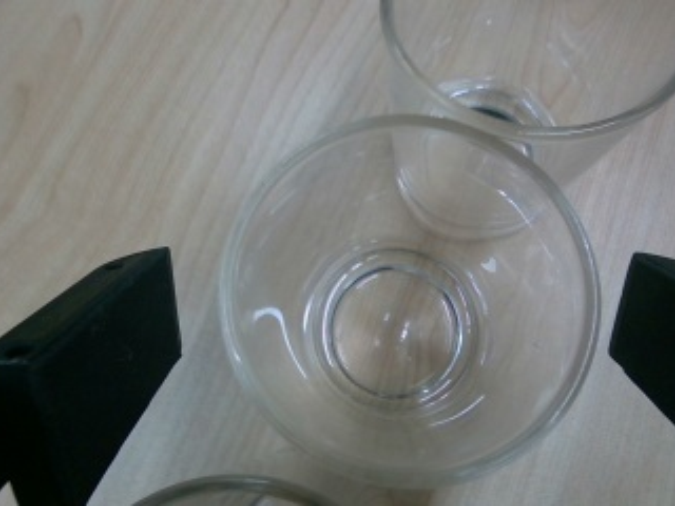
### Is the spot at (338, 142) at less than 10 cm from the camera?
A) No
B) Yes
A) No

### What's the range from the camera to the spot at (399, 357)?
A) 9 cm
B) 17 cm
B) 17 cm

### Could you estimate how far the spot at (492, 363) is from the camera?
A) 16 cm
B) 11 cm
A) 16 cm

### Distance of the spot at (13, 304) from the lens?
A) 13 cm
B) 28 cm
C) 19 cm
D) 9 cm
C) 19 cm

